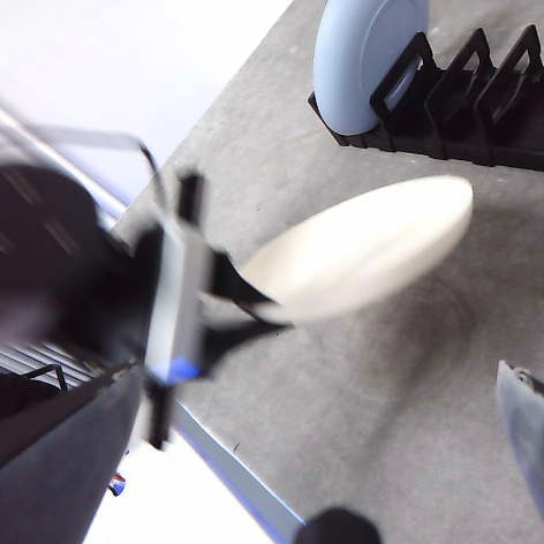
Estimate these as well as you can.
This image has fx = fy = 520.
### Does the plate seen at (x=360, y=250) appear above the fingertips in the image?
yes

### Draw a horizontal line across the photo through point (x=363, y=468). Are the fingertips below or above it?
above

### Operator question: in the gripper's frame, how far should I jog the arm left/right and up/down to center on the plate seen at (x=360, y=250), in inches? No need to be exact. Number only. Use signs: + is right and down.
1, 2

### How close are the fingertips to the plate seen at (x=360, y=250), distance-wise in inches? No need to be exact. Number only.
10

